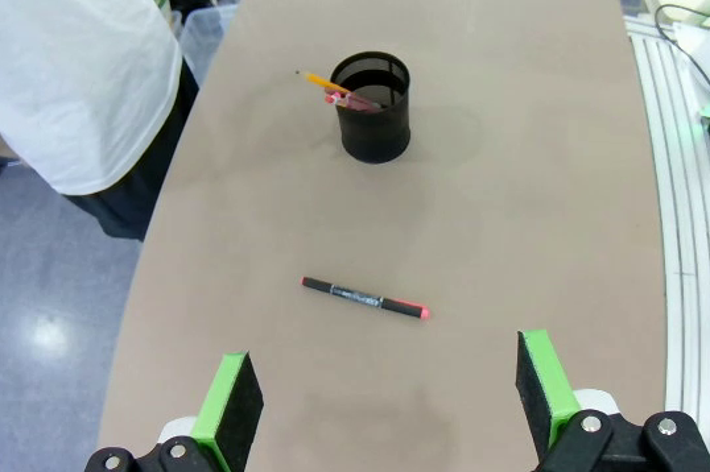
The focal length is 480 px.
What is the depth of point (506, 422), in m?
0.430
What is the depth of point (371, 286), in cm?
49.4
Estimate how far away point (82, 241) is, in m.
1.584
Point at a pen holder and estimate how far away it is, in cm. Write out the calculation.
Location: (375, 137)
Opposite edges: (370, 52), (370, 162)
Apparent span = 162 - 52 = 110 px
Physical span: about 12.4 cm
Distance = focal length * physical span / apparent span = 480 * 12.4 / 110 = 54.1 cm
